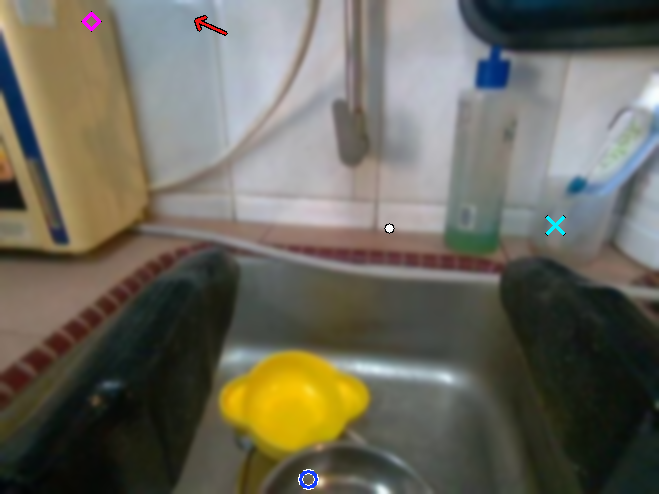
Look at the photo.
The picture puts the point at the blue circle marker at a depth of 348 mm.
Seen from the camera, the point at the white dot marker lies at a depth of 524 mm.
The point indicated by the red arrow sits 472 mm from the camera.
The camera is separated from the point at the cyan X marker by 416 mm.
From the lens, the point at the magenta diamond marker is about 416 mm away.
